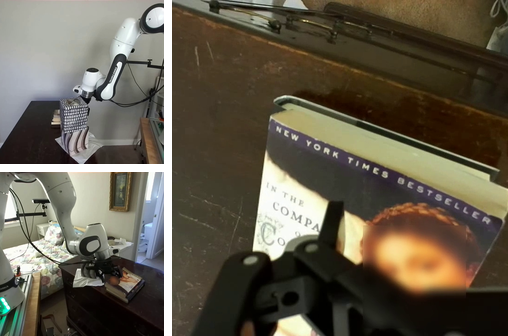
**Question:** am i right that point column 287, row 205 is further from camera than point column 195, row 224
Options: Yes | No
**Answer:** No

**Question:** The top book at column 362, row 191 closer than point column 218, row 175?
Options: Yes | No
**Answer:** Yes

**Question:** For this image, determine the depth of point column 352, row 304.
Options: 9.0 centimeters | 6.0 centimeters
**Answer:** 9.0 centimeters

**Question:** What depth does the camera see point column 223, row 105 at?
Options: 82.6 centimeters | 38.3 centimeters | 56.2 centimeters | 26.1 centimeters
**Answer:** 26.1 centimeters

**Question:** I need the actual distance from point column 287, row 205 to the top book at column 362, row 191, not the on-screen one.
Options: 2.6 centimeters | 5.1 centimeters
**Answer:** 5.1 centimeters

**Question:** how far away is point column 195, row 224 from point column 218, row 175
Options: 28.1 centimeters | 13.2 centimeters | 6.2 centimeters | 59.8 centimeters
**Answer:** 6.2 centimeters

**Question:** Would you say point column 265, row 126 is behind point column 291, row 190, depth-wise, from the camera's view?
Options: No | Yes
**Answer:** Yes

